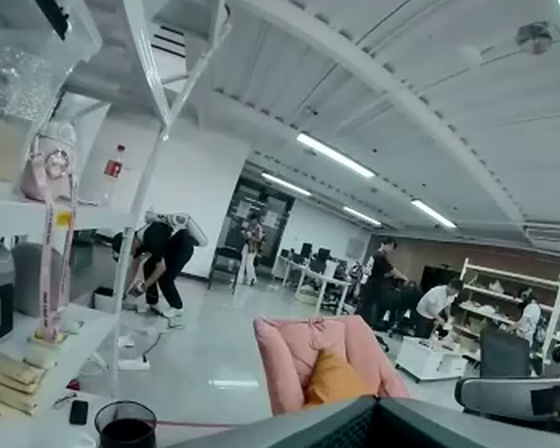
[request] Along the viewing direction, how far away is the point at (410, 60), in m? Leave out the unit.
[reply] 1.77
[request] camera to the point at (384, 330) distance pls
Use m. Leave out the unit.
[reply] 2.98
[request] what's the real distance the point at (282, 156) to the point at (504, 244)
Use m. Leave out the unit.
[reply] 4.92
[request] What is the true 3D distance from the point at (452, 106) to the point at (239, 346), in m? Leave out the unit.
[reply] 3.23
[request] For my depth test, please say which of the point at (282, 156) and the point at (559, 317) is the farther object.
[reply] point at (282, 156)
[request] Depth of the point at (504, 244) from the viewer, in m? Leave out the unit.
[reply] 3.37
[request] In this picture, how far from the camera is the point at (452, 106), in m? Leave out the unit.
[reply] 1.94
